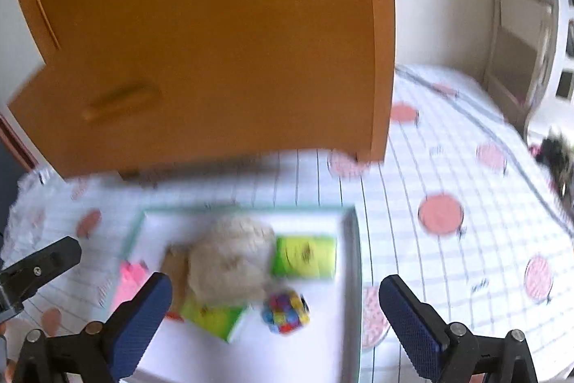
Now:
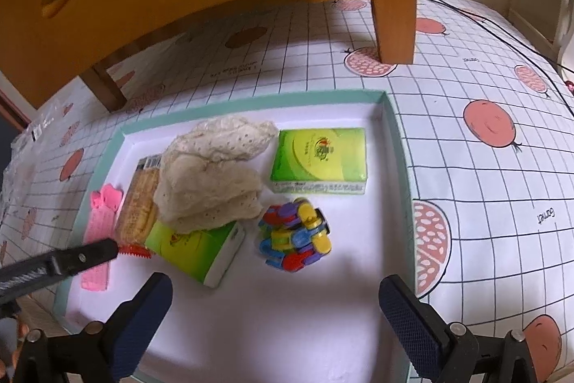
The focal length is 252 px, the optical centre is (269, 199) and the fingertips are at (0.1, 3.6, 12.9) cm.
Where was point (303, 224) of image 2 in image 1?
[292, 308]
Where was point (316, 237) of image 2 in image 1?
[300, 315]
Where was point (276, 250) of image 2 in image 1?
[275, 321]
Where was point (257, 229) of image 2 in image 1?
[262, 308]
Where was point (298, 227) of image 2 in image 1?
[289, 309]
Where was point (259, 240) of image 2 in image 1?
[264, 315]
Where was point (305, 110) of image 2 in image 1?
[295, 216]
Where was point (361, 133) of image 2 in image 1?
[333, 242]
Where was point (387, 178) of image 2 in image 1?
[352, 265]
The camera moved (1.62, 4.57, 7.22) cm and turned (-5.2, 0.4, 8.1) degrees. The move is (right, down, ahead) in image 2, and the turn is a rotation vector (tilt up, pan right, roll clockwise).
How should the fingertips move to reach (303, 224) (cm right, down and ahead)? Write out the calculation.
Match in image 1: (292, 308)
Lens distortion: too large to triangulate
Depth by eye ≈ 14.4 cm
Right of the camera = (x − centre x) × depth / focal length = (303 − 269) × 14.4 / 252 = 1.9 cm
Down from the camera = (y − centre y) × depth / focal length = (224 − 199) × 14.4 / 252 = 1.4 cm
Offset = (right, down, depth) − fingertips = (1.9, 1.4, 14.4) − (0.1, 3.6, 12.9) = (1.8, -2.2, 1.5) cm
Would the fingertips close on that exact spot? no
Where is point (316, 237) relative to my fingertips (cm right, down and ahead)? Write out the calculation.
Match in image 1: (300, 315)
Lens distortion: too large to triangulate
Depth by eye ≈ 14.1 cm
Right of the camera = (x − centre x) × depth / focal length = (316 − 269) × 14.1 / 252 = 2.6 cm
Down from the camera = (y − centre y) × depth / focal length = (237 − 199) × 14.1 / 252 = 2.1 cm
Offset = (right, down, depth) − fingertips = (2.6, 2.1, 14.1) − (0.1, 3.6, 12.9) = (2.5, -1.5, 1.2) cm
Would the fingertips close on that exact spot? no
